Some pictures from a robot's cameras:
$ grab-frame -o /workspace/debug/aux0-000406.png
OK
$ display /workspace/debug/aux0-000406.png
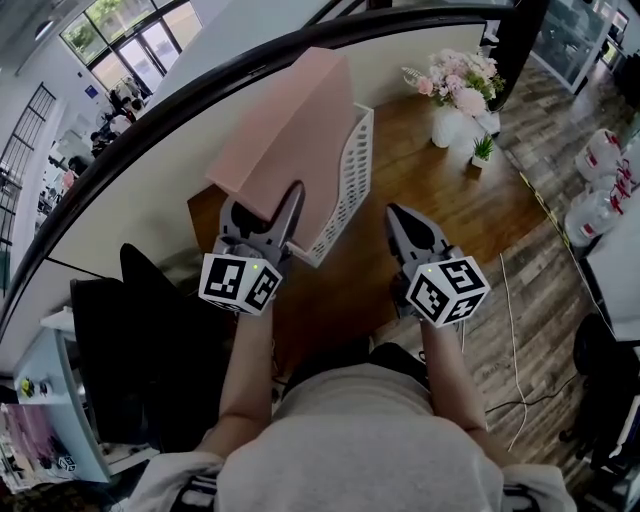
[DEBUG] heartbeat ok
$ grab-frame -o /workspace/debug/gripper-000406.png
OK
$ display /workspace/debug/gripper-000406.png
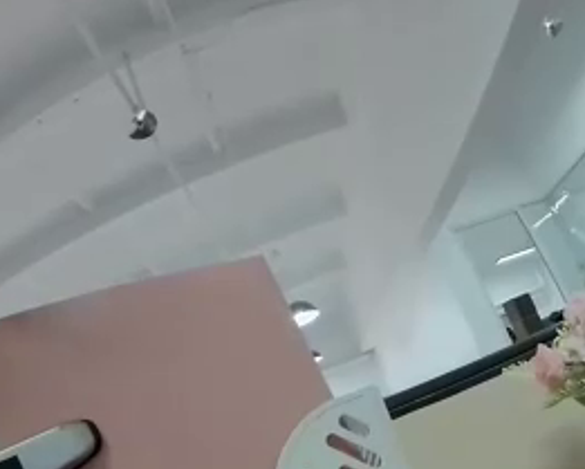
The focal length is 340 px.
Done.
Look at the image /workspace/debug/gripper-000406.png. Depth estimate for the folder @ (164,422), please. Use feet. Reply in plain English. Estimated at 0.6 ft.
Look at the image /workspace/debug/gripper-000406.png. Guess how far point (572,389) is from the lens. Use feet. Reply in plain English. 0.9 ft, roughly.
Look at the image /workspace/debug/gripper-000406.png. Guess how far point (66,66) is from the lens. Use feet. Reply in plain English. Roughly 7.0 ft.
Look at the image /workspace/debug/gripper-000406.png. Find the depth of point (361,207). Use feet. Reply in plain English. Depth: 13.0 ft.
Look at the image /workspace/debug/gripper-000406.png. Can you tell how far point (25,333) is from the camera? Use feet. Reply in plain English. It's 0.6 ft away.
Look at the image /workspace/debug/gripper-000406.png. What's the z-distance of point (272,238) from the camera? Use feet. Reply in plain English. I'd say 15.1 ft.
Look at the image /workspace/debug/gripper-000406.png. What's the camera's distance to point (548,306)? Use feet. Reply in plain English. 11.2 ft or so.
